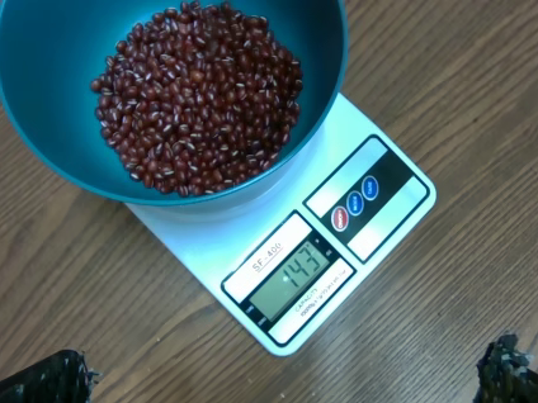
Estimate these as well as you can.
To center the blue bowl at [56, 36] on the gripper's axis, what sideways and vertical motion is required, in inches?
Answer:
left 5 inches; up 3 inches
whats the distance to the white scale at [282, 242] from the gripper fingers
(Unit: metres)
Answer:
~0.17 metres
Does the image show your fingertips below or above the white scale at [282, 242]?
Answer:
below
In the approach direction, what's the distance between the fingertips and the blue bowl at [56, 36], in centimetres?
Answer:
~18 centimetres
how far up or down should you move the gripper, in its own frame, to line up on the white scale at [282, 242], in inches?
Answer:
down 2 inches
